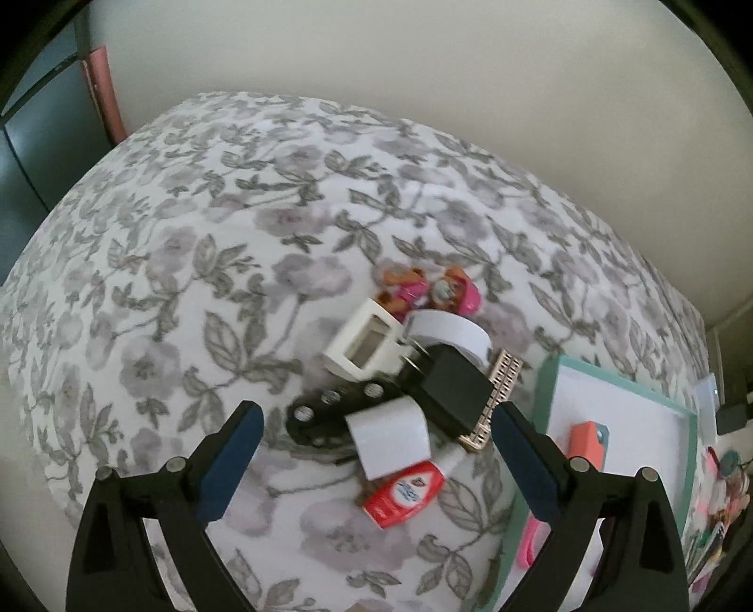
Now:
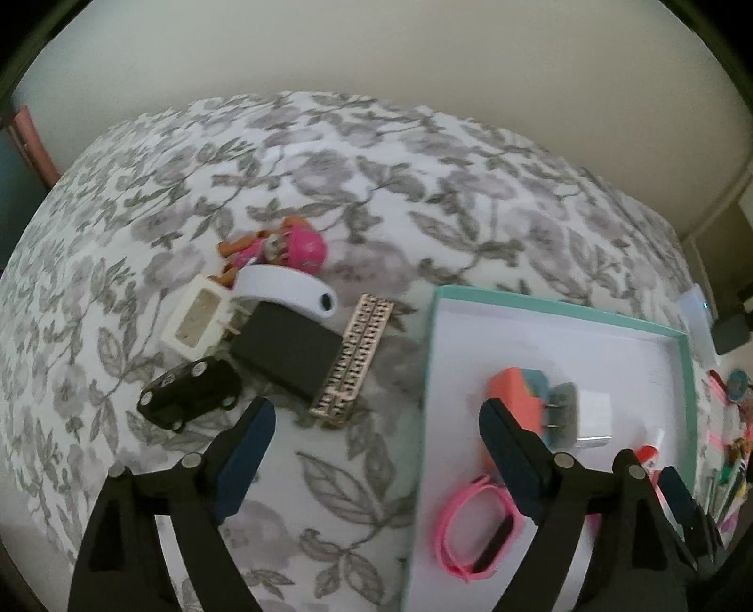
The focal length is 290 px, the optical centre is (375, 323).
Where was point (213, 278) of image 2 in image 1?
[382, 306]
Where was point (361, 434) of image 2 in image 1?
[485, 459]
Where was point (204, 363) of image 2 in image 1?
[378, 386]
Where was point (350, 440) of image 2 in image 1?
[476, 463]
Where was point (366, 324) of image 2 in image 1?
[505, 375]
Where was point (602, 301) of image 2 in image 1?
[643, 380]
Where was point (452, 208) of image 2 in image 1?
[557, 285]
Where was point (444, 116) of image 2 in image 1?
[548, 190]
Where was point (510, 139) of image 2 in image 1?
[595, 223]
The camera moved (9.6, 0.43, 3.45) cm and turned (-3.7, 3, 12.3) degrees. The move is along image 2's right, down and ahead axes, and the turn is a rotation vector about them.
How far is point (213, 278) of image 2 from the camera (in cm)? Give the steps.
Same point in image 1: (382, 306)
Lens distortion: too large to triangulate
Estimated depth ≈ 17.3 cm
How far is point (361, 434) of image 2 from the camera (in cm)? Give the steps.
Same point in image 1: (485, 459)
Lens distortion: too large to triangulate
Estimated depth ≈ 15.9 cm
